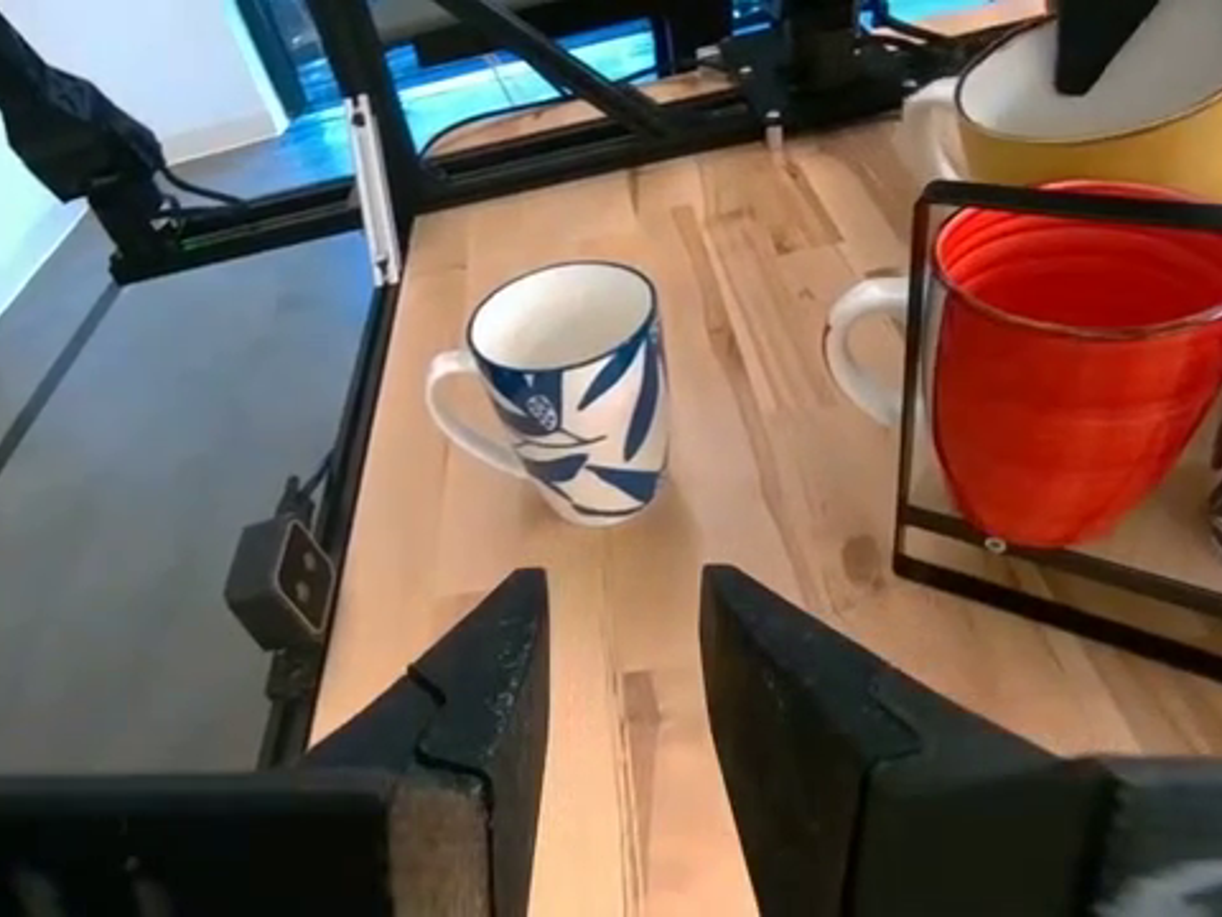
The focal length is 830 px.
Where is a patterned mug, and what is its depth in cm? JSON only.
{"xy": [576, 304], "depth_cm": 38.9}
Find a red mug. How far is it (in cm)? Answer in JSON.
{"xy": [1085, 314], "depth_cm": 23.7}
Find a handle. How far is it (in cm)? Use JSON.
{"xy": [451, 365], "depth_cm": 36.9}
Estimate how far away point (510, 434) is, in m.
0.374
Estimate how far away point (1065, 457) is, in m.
0.255
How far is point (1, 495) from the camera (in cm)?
217.1
